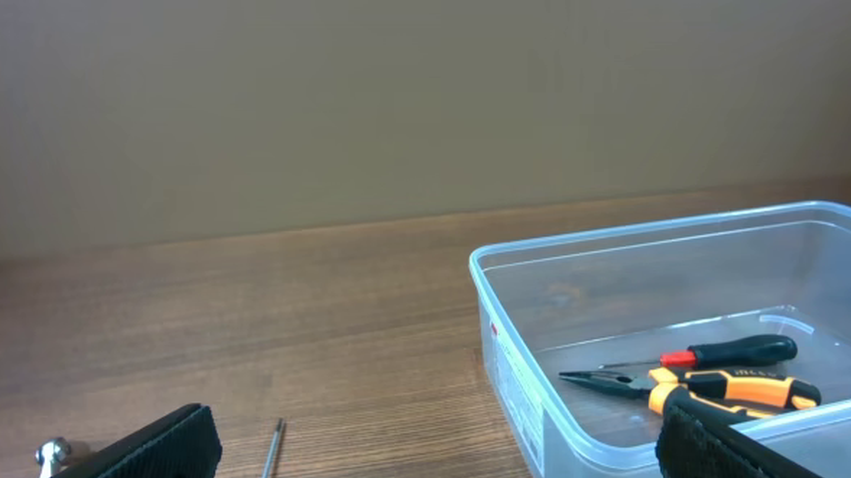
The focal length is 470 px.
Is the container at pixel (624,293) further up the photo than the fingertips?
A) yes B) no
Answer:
A) yes
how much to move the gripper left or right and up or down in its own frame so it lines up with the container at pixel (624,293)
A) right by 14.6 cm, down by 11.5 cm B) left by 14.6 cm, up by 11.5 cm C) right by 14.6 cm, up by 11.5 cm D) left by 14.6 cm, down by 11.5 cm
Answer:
A) right by 14.6 cm, down by 11.5 cm
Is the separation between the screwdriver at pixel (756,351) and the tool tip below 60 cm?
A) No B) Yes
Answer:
B) Yes
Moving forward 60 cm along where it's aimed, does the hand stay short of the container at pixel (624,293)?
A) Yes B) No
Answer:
B) No
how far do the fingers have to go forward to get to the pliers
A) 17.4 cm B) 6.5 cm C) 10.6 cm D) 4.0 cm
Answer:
A) 17.4 cm
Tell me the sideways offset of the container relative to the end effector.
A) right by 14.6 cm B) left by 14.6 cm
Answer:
A) right by 14.6 cm
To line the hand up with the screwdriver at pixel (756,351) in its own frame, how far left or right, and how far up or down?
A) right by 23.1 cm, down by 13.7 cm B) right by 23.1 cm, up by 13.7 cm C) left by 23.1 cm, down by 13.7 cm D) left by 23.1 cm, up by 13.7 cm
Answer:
A) right by 23.1 cm, down by 13.7 cm
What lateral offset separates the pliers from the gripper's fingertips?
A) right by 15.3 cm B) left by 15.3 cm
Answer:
A) right by 15.3 cm
